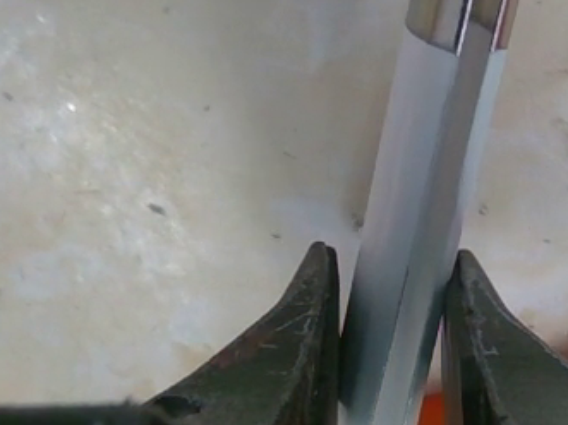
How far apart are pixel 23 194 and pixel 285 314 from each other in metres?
0.083

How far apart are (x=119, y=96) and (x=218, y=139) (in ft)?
0.068

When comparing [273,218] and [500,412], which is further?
[273,218]

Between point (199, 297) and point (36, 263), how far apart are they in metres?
0.036

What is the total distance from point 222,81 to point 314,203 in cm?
3.2

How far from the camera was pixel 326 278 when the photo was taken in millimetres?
124

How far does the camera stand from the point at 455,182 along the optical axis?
12.5cm

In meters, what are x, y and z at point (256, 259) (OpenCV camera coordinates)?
(-0.005, 0.010, 0.168)

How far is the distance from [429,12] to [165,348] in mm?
108

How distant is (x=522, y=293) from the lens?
0.163 m

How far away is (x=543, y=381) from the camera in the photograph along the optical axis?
0.081m

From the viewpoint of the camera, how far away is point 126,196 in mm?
164

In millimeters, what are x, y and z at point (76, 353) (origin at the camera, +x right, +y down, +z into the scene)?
(-47, 33, 188)

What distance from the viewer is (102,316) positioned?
7.15 inches

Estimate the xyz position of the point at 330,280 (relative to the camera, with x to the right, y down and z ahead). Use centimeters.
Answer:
(0.8, 1.1, 12.4)

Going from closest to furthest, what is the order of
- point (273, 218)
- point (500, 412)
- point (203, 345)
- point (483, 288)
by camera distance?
point (500, 412), point (483, 288), point (273, 218), point (203, 345)

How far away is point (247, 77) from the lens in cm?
14.6

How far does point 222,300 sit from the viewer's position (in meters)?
0.174

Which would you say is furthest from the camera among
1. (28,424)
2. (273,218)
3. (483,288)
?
(273,218)

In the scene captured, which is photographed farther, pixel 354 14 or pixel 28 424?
pixel 354 14

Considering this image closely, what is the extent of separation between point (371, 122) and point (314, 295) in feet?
0.150

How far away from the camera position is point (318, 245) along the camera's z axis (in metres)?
0.148

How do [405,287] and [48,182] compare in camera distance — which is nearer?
[405,287]
